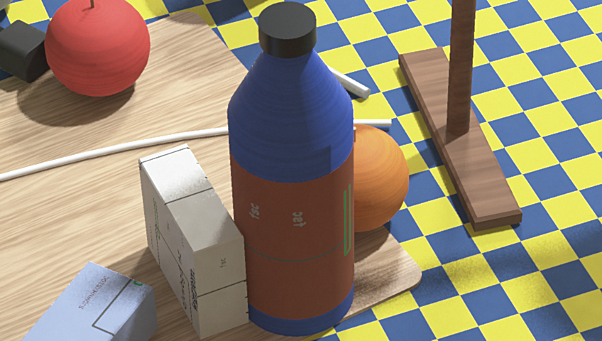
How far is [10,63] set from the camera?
1247 millimetres

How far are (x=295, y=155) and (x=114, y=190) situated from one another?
22.0 centimetres

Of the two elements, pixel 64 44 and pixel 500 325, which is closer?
pixel 500 325

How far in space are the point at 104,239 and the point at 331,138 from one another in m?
0.213

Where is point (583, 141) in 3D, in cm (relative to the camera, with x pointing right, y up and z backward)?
(17.9, 1.8, -120.6)

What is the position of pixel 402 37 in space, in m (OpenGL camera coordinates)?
(0.068, 0.089, -1.282)

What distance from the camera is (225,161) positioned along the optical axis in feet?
3.924

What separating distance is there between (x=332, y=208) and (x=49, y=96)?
0.288 metres

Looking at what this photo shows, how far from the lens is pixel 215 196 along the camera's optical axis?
1.071m

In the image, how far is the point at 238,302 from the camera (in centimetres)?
108.3

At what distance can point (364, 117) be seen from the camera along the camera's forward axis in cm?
122.6

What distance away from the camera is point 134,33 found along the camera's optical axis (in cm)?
121.0

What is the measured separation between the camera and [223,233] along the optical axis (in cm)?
105.0

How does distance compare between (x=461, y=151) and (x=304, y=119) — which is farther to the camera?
(x=461, y=151)

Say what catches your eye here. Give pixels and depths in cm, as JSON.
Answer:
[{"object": "box", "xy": [194, 241], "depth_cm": 104.6}]

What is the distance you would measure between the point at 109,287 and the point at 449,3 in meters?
0.362

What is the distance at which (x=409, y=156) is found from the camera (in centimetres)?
120.0
